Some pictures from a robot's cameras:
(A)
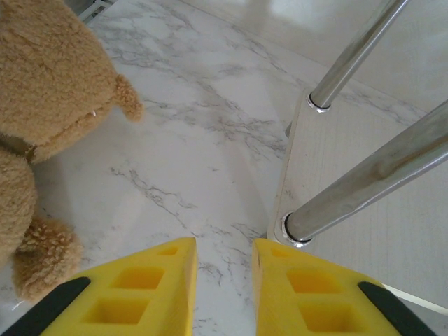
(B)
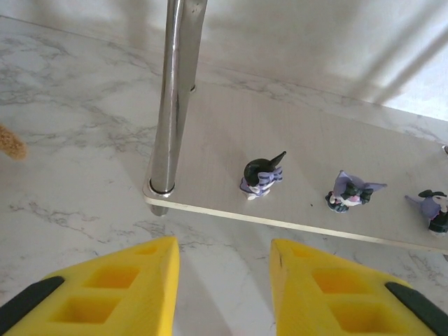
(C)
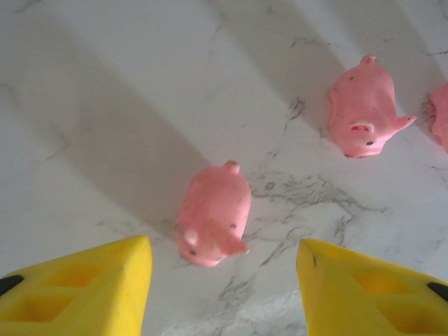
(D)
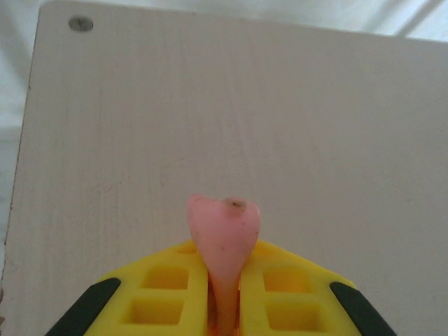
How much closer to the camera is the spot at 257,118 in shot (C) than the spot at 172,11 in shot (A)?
29.5 centimeters
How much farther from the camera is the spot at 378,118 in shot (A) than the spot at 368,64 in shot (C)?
19.6 centimeters
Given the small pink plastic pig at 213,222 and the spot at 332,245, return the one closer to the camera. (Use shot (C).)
the spot at 332,245
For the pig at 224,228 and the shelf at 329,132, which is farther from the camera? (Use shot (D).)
the shelf
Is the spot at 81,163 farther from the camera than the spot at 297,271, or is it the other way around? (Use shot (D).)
the spot at 81,163
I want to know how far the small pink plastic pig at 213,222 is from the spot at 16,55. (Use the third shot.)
11.8 centimeters
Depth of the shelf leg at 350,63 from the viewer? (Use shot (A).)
26.0 centimeters
